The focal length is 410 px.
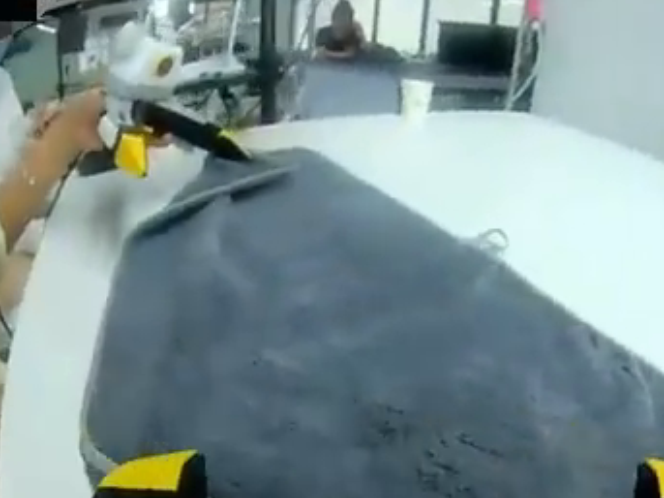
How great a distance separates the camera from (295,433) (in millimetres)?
184

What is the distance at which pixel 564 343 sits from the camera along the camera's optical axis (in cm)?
22.9

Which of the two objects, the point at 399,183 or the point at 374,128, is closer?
the point at 399,183

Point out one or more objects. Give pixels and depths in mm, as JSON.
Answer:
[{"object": "towel", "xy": [366, 359], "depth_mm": 228}]

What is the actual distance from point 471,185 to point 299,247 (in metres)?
0.265

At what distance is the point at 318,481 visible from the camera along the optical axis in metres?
0.160

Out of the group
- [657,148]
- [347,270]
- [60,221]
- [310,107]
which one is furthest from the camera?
[310,107]

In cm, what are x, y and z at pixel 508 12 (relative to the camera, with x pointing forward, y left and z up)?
(314.2, -153.0, 227.2)

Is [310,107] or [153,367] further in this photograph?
[310,107]

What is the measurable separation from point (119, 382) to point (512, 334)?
246 millimetres

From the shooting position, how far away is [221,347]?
240 millimetres

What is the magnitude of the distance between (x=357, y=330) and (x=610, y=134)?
2.736m

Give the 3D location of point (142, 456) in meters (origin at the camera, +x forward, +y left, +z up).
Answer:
(0.168, 0.098, -0.097)

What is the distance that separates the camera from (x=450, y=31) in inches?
135.52

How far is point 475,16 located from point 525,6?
146.7 cm

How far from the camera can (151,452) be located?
0.171m

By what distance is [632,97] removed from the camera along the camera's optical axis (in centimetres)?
196.5

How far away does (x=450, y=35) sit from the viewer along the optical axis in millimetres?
3443
